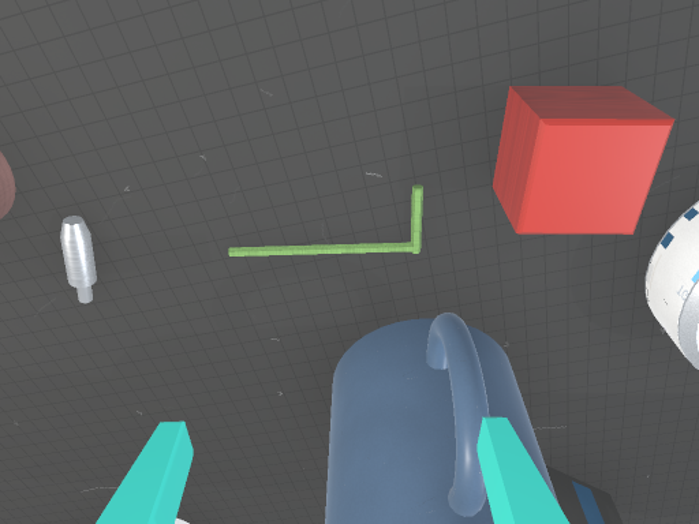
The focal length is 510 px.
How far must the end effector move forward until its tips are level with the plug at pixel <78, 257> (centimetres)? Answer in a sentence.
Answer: The fingertips would come level with the plug at pixel <78, 257> after a forward move of 8.5cm.
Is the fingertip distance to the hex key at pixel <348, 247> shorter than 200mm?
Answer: Yes.
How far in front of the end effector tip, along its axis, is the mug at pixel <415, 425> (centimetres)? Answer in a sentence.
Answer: The gripper's remaining advance to be level with the mug at pixel <415, 425> is 3.6cm.
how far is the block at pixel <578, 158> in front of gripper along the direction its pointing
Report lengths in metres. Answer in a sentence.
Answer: Depth-wise, along the approach, the block at pixel <578, 158> lies in front of the fingers by 0.056m.
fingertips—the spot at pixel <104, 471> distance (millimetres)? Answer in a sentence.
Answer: From the end effector fingertips to the spot at pixel <104, 471> it is 232mm.
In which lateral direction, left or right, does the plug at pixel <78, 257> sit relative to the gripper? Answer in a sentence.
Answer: The lateral correction needed for the plug at pixel <78, 257> is to the left.
